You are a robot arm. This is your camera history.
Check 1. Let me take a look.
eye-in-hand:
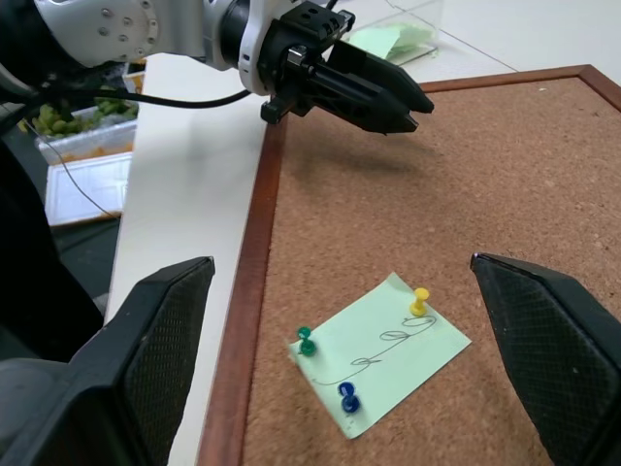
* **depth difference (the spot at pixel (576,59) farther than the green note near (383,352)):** 20.9 cm.
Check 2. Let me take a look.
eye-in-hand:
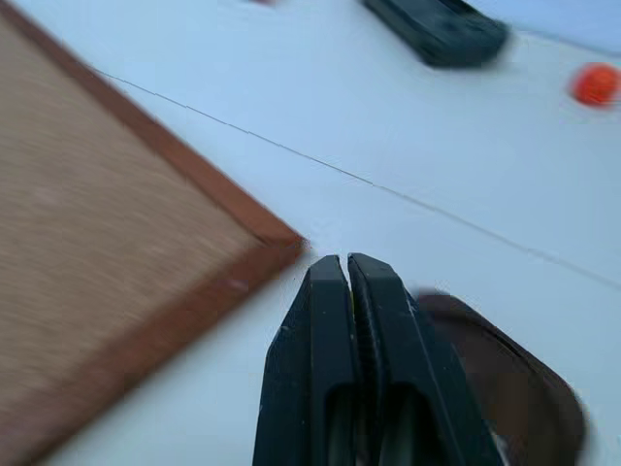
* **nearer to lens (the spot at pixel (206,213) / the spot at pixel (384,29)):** The spot at pixel (206,213).
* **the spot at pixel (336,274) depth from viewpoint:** 8.2 cm.
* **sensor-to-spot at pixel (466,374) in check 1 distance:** 15.7 cm.
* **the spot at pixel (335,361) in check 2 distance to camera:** 6.1 cm.
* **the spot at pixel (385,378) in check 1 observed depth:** 16.0 cm.
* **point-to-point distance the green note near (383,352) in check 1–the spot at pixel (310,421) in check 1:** 4.3 cm.
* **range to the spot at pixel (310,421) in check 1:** 15.3 cm.
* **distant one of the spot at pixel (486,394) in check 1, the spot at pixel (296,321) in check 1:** The spot at pixel (296,321) in check 1.
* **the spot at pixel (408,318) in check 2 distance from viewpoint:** 6.8 cm.
